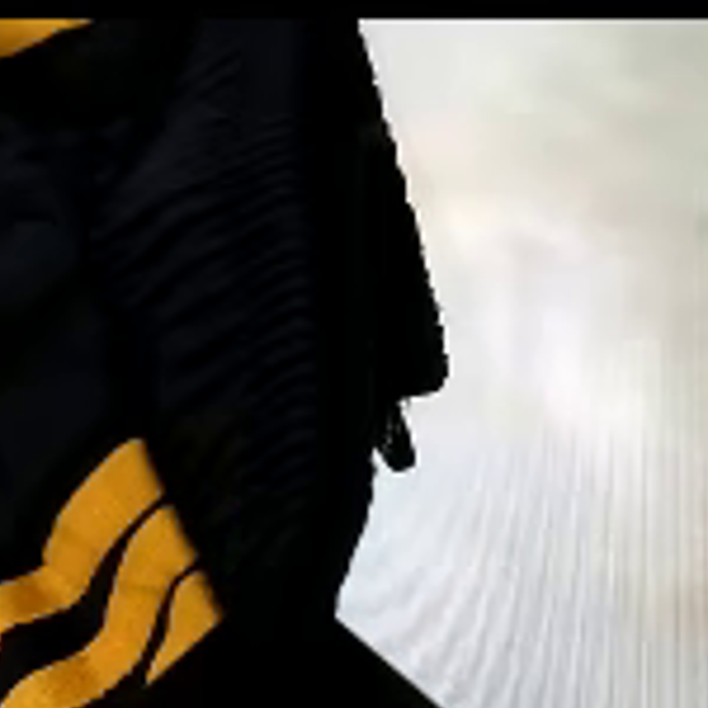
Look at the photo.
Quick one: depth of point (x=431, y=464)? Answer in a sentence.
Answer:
It's about 0.285 metres away.
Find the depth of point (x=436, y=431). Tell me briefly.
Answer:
Approximately 0.285 metres.
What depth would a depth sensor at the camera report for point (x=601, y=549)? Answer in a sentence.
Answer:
It's roughly 0.279 metres from the lens.
